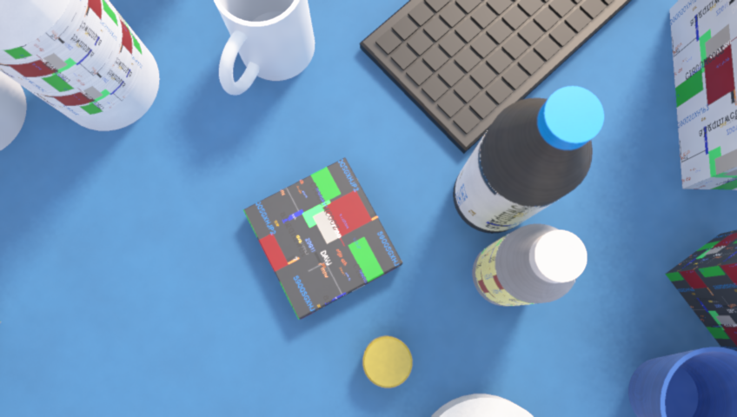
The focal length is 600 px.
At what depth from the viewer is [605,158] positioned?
509 mm

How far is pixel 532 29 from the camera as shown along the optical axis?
51.1 cm

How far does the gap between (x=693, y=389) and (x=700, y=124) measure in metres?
0.210

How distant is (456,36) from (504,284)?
0.228 m

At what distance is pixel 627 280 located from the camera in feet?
1.608

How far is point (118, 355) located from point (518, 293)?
1.034 feet

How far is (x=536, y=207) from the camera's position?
0.380m

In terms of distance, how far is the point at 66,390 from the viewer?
472 mm

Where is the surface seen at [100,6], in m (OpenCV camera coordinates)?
(-0.181, -0.136, 0.404)

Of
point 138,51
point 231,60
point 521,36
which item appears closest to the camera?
point 231,60

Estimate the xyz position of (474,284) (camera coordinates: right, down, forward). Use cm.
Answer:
(8.6, 6.2, 48.7)

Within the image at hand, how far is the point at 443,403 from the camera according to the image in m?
0.472

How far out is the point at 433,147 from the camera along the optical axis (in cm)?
50.9

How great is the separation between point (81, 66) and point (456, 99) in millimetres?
284

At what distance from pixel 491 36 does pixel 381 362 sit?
286 mm

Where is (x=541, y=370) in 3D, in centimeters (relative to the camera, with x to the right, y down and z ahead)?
(13.7, 12.9, 47.7)

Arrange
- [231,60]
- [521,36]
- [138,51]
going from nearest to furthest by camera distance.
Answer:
[231,60] < [138,51] < [521,36]

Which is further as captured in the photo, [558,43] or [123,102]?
[558,43]

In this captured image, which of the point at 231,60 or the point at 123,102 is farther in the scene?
the point at 123,102

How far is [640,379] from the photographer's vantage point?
17.73 inches

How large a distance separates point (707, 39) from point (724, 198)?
0.434 ft

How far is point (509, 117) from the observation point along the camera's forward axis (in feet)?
1.154
